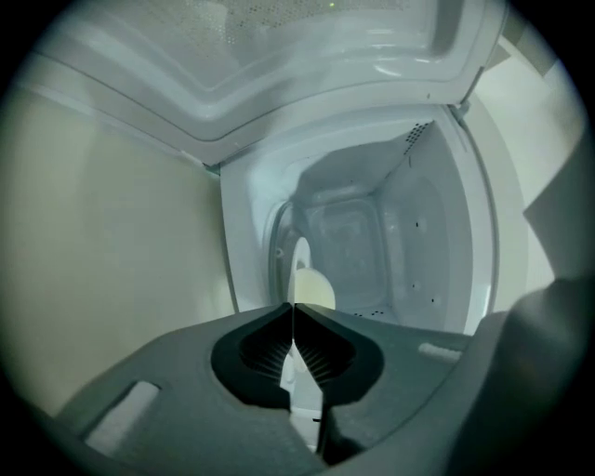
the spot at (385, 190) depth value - 10 inches
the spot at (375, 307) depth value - 12 inches
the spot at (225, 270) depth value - 5 inches
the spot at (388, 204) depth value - 10 inches
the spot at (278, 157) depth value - 5 inches
